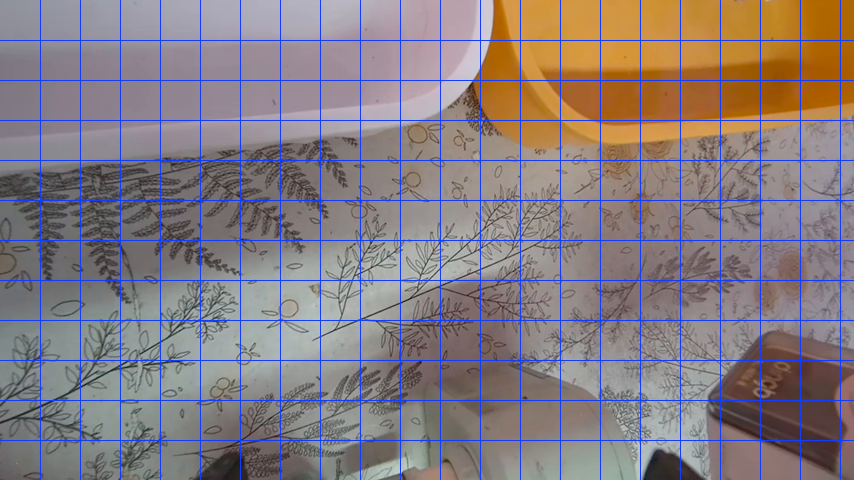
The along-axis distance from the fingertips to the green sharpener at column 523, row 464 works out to 3.2 centimetres.
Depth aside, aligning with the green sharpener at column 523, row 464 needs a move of 2.4 centimetres to the right and 4.6 centimetres down.
